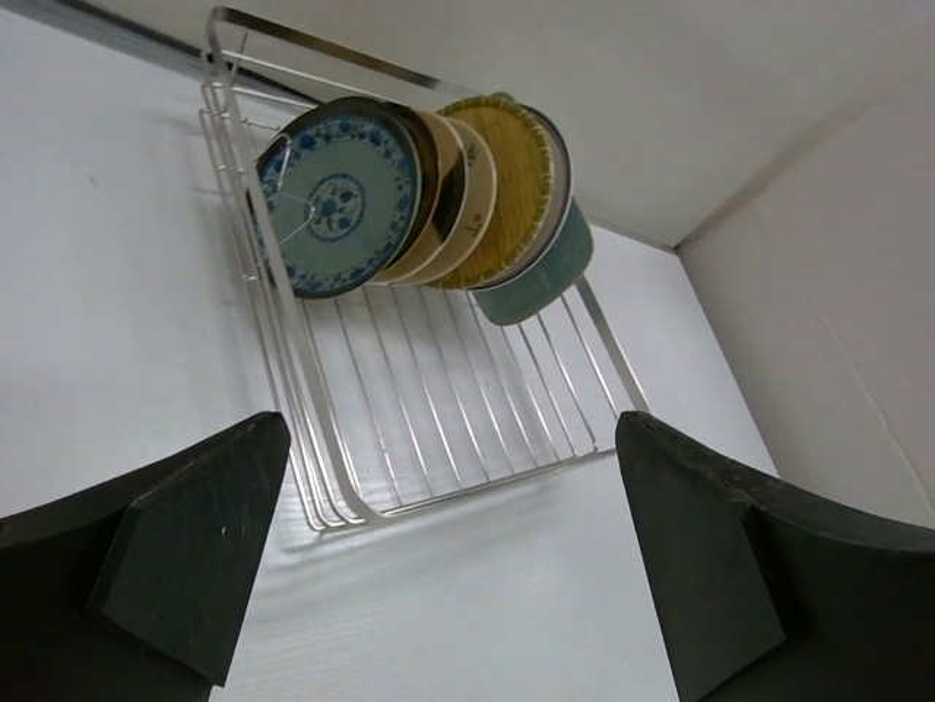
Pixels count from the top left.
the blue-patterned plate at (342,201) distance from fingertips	324 millimetres
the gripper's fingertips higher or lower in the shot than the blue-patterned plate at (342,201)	lower
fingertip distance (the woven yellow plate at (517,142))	398 millimetres
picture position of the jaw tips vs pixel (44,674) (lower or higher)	higher
